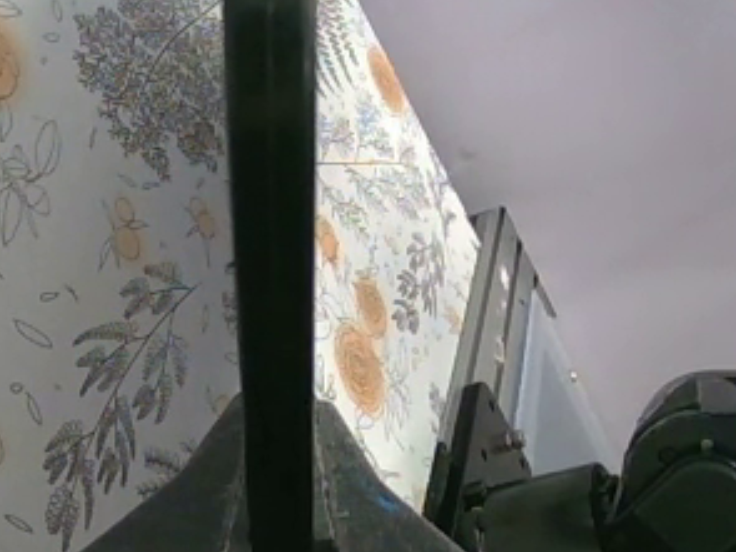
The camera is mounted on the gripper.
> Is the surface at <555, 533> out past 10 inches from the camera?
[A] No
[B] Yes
B
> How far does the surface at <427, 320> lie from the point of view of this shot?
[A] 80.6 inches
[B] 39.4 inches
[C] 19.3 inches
C
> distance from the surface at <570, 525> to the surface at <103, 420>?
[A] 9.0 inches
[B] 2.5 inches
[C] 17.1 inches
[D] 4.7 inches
A
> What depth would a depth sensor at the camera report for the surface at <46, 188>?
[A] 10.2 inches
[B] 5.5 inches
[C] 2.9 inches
A
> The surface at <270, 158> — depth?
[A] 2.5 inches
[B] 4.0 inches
A
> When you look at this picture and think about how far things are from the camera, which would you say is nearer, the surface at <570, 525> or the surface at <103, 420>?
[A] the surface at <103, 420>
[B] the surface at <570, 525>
A
